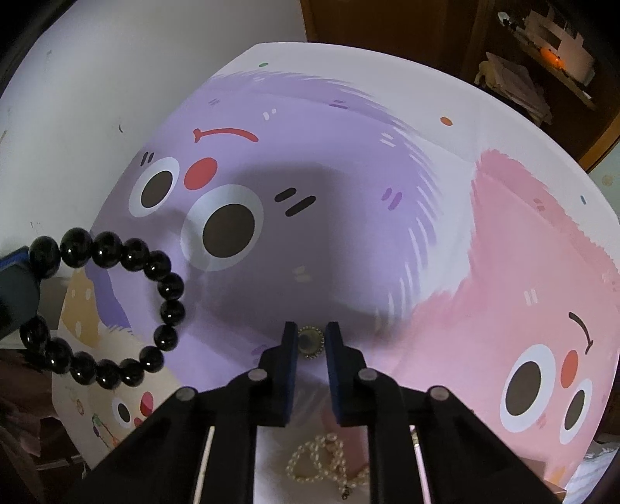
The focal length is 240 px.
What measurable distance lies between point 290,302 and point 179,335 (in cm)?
8.3

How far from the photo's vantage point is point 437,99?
17.1cm

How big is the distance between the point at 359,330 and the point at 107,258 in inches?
5.09

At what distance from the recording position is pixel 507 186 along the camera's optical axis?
0.141m

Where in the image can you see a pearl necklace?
[321, 462]

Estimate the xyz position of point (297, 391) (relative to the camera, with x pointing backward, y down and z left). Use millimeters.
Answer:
(-124, 72, 8)

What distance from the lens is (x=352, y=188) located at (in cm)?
15.3

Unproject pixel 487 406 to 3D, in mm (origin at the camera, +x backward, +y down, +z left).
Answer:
(-104, 92, -118)

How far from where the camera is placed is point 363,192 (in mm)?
152

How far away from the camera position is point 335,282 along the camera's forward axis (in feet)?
0.455

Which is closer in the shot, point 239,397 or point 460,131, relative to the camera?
point 239,397

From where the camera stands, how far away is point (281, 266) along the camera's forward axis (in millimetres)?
145

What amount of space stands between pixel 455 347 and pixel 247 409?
0.122 meters

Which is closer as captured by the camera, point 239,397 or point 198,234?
point 239,397

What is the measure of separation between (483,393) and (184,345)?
20.3cm

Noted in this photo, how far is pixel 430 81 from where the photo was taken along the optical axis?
0.180 m

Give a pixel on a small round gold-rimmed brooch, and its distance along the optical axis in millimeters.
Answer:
[310, 341], 130 millimeters

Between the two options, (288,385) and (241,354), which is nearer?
(288,385)

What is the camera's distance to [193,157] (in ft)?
0.598
